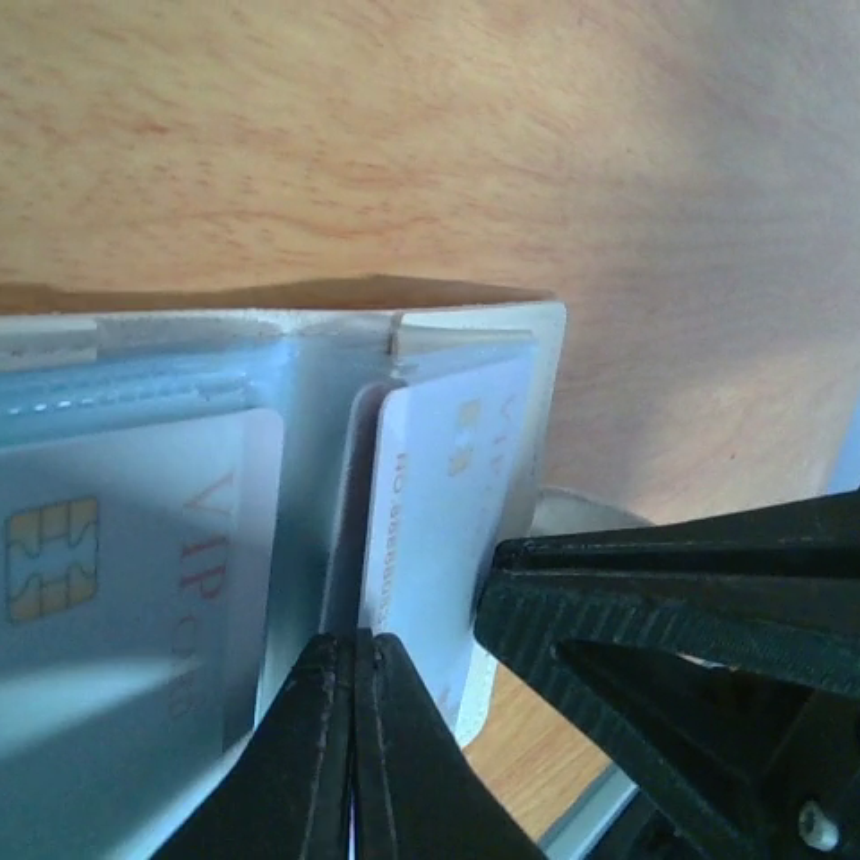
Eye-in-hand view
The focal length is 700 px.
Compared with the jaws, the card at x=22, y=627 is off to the left.
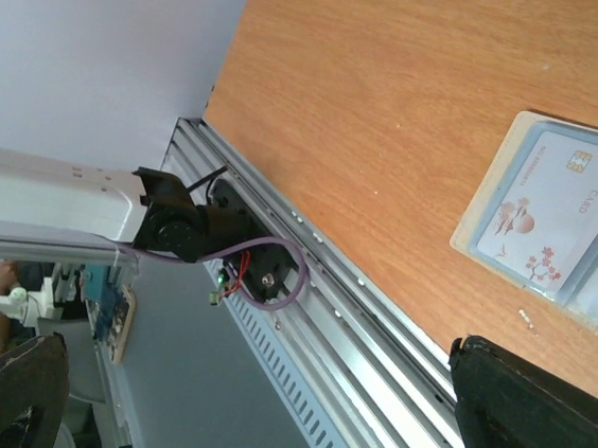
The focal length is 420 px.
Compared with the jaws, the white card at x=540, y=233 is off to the right.
